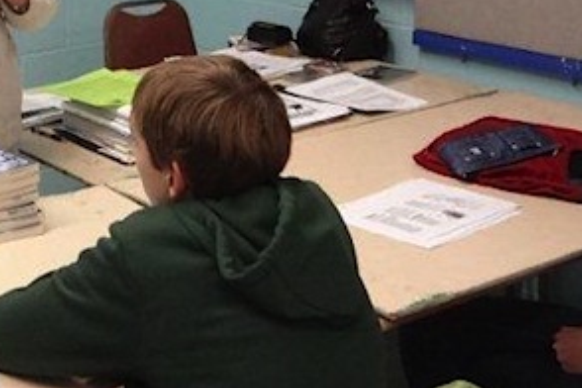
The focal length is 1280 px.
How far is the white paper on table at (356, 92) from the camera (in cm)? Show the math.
Opposite edges: (286, 89), (426, 103)
True span ≈ 35.2 cm
Span in pixels = √((426 - 286)² + (103 - 89)²) = 141 px
Depth = focal length · true span / span in pixels = 1280 · 35.2 / 141 = 319.5 cm
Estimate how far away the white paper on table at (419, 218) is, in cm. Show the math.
Opposite edges: (341, 205), (518, 211)
True span ≈ 33.1 cm
Span in pixels = √((518 - 341)² + (211 - 205)²) = 177 px
Depth = focal length · true span / span in pixels = 1280 · 33.1 / 177 = 239.4 cm
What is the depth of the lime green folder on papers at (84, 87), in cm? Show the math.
Opposite edges: (38, 89), (132, 97)
True span ≈ 22.2 cm
Span in pixels = √((132 - 38)² + (97 - 89)²) = 94 px
Depth = focal length · true span / span in pixels = 1280 · 22.2 / 94 = 302.3 cm
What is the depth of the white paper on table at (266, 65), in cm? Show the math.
Opposite edges: (212, 54), (304, 70)
True span ≈ 25.0 cm
Span in pixels = √((304 - 212)² + (70 - 54)²) = 93 px
Depth = focal length · true span / span in pixels = 1280 · 25.0 / 93 = 344.1 cm
